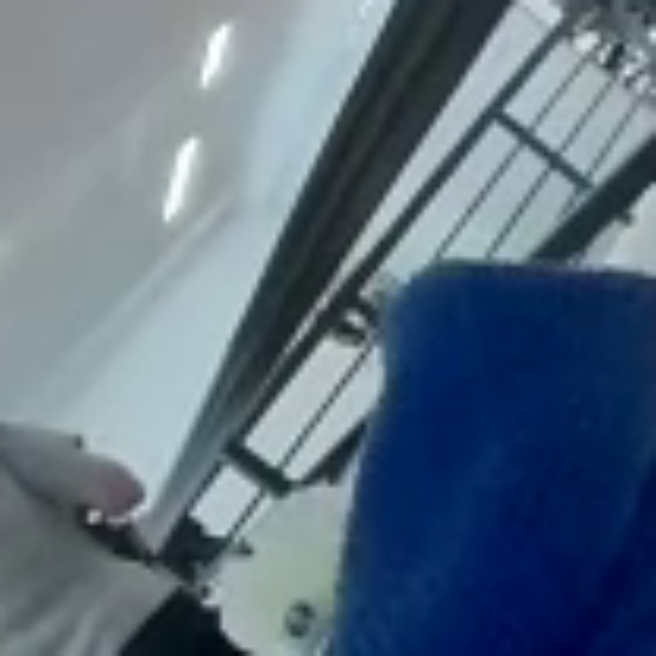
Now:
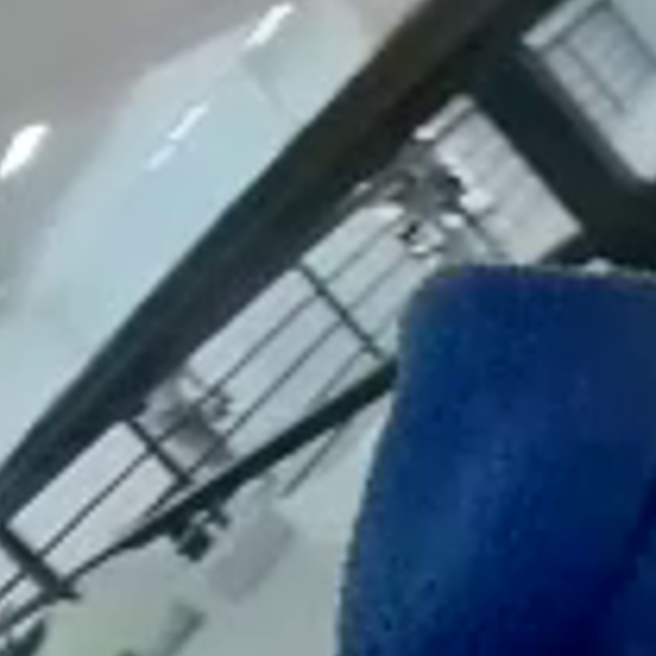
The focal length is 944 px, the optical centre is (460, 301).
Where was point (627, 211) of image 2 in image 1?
out of view
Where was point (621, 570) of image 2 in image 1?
on the gripper
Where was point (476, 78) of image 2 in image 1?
out of view
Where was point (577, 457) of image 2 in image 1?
on the gripper
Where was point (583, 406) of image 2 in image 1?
on the gripper
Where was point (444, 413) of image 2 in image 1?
on the gripper
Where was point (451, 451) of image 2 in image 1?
on the gripper
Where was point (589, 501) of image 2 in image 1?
on the gripper
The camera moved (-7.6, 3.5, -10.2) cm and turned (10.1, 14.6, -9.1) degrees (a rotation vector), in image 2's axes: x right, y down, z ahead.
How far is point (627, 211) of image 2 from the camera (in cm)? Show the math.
Same point in image 1: out of view, so can't triangulate
Depth ~ 77.1 cm
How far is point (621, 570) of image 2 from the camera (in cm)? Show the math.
Same point in image 1: it moves with the camera, so can't triangulate
Depth ~ 9.6 cm
